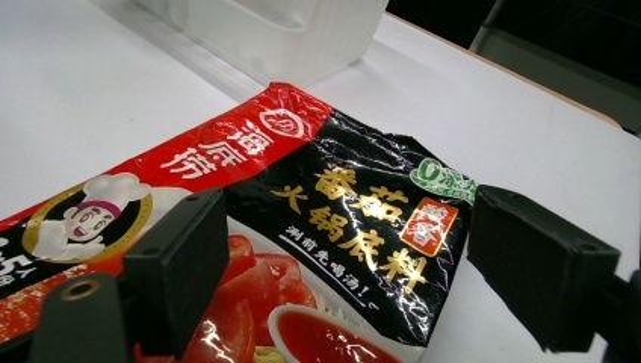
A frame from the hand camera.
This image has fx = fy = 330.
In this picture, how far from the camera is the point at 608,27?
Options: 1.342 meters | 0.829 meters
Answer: 1.342 meters
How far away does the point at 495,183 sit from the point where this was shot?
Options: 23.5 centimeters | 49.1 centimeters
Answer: 23.5 centimeters
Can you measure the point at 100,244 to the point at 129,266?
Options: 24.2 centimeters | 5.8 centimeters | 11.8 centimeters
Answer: 5.8 centimeters
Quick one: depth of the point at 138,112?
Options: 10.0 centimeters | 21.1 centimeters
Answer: 21.1 centimeters
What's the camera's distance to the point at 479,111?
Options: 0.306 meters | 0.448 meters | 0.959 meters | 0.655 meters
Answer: 0.306 meters
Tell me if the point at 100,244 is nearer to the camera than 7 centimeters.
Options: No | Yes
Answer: No
